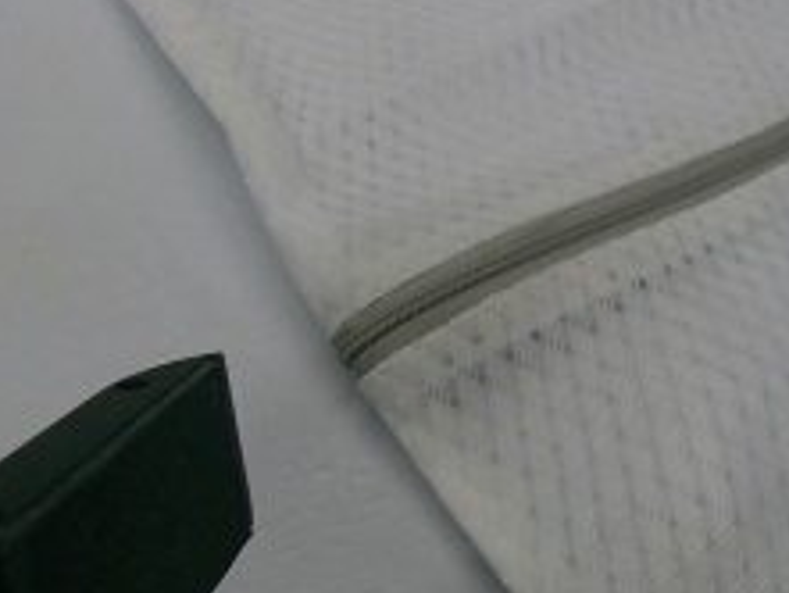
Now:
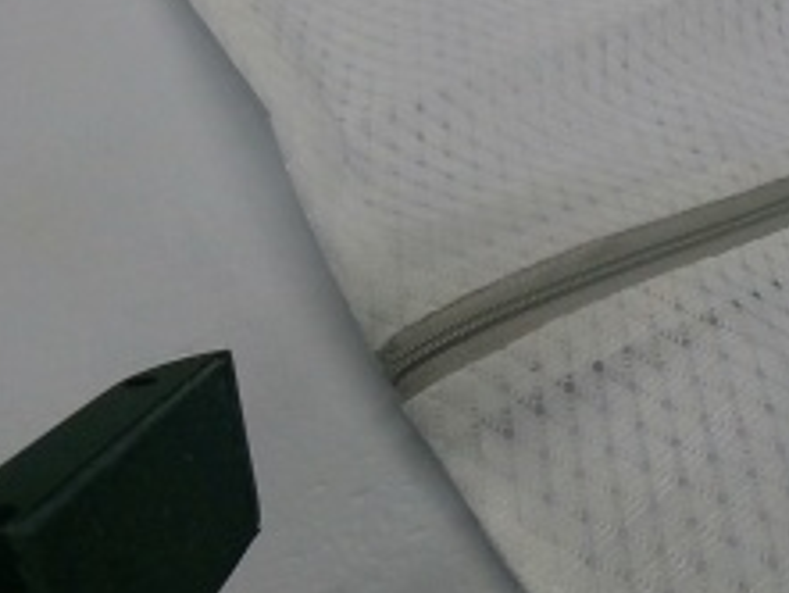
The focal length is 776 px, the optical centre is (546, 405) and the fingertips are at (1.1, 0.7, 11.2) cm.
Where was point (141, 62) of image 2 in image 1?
[115, 100]
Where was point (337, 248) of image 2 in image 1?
[292, 248]
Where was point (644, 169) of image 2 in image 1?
[582, 154]
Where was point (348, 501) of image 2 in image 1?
[313, 477]
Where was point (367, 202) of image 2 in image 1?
[320, 205]
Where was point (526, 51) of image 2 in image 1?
[469, 58]
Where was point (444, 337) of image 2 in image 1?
[390, 319]
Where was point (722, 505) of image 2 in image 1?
[654, 450]
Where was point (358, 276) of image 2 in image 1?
[312, 272]
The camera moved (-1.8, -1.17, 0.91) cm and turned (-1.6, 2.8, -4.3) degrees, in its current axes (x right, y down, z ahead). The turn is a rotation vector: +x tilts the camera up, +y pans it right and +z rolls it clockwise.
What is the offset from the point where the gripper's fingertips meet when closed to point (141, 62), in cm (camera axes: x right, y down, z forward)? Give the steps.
In image 1: (115, 100)
Lens distortion: small
With the camera's turn undone = (115, 100) rotated by (1.6, -2.8, 4.3) degrees = (85, 31)
Disparity in x = 85 - 141 = -56 px
Pixels from centre = 85 - 546 = -461 px
Depth = (focal length × move right - pixels from centre × move ahead) / disparity = (776 × (-1.8) - (-461) × 0.91) / (-56) = (-1396.8 - (-419.51)) / (-56) = -977.29 / (-56) = 17.5 cm
Right of the camera = (x - centre x) × depth / focal length = (141 - 546) × 17.5 / 776 = -9.1 cm
Down from the camera = (y - centre y) × depth / focal length = (62 - 405) × 17.5 / 776 = -7.7 cm
Offset = (right, down, depth) - fingertips = (-9.1, -7.7, 17.5) - (1.1, 0.7, 11.2) = (-10.2, -8.4, 6.3) cm
Would closing now pinch that exact spot? no
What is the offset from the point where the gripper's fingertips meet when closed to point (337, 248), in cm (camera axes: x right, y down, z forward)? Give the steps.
In image 1: (292, 248)
Lens distortion: small
With the camera's turn undone = (292, 248) rotated by (1.6, -2.8, 4.3) degrees = (261, 202)
Disparity in x = 261 - 337 = -76 px
Pixels from centre = 261 - 546 = -285 px
Depth = (focal length × move right - pixels from centre × move ahead) / disparity = (776 × (-1.8) - (-285) × 0.91) / (-76) = (-1396.8 - (-259.35)) / (-76) = -1137.45 / (-76) = 15.0 cm
Right of the camera = (x - centre x) × depth / focal length = (337 - 546) × 15.0 / 776 = -4.0 cm
Down from the camera = (y - centre y) × depth / focal length = (248 - 405) × 15.0 / 776 = -3.0 cm
Offset = (right, down, depth) - fingertips = (-4.0, -3.0, 15.0) - (1.1, 0.7, 11.2) = (-5.1, -3.7, 3.8) cm
Would closing now pinch that exact spot? no
